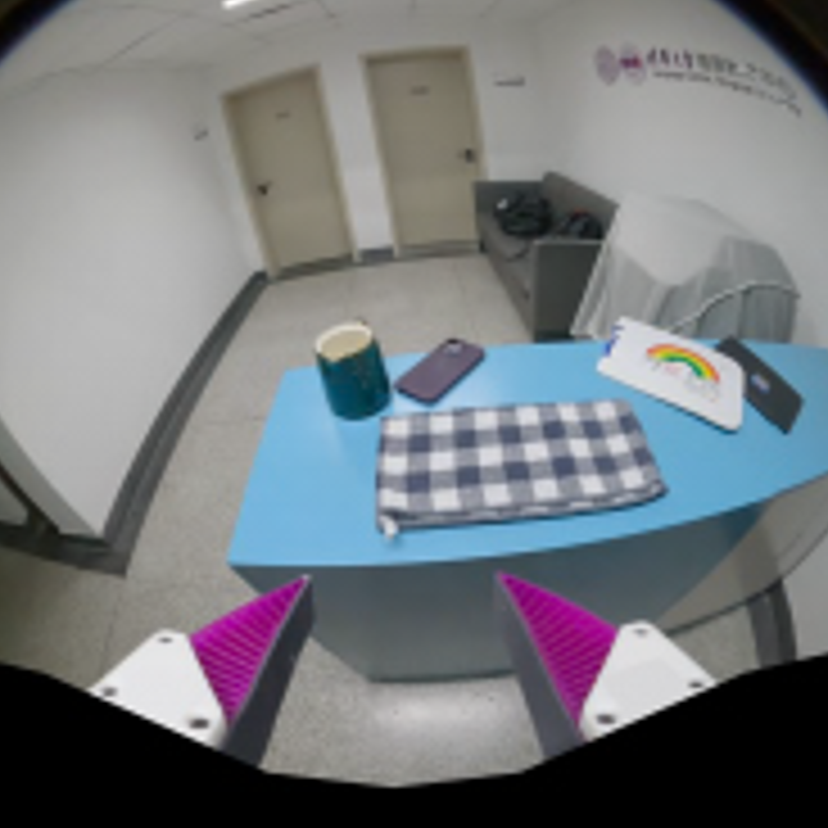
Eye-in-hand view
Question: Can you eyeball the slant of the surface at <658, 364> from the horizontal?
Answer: 4°.

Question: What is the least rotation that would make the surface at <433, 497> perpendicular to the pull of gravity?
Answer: 3°.

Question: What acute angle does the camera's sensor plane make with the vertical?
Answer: 43°.

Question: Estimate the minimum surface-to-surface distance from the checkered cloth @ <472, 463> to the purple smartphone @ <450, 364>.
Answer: 4.5 centimeters.

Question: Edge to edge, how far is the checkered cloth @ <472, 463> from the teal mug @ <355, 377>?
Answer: 3.7 centimeters.

